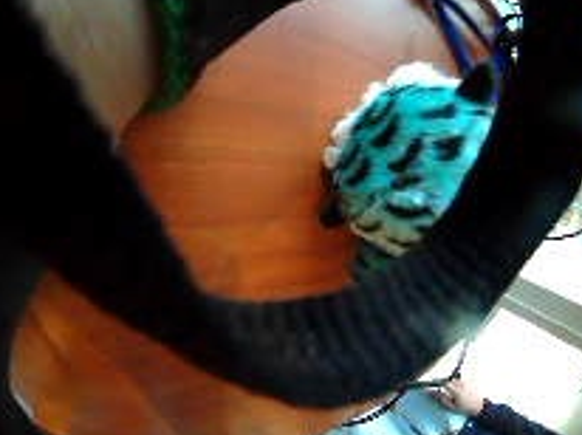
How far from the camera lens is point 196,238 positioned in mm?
99

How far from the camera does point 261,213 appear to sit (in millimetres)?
106

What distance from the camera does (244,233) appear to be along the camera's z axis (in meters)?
0.11

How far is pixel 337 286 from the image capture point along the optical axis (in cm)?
13.8

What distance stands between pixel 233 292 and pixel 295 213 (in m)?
0.06

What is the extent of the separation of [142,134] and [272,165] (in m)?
0.06

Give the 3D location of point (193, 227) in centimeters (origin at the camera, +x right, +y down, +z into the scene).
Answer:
(-4.6, 0.5, 9.7)

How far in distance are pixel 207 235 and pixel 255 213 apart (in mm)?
26

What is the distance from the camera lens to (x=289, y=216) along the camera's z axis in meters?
0.11

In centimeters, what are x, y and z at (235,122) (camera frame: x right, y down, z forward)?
(-2.5, -4.2, 8.9)

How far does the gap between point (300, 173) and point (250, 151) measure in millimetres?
28

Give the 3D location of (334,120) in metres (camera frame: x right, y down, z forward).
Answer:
(0.023, -0.051, 0.103)

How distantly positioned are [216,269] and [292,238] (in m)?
0.04

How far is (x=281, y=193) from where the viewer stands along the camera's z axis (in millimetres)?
106

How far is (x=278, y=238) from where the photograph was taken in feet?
0.37

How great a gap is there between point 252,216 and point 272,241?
0.059 ft

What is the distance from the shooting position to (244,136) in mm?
92

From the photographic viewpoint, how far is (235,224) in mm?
103
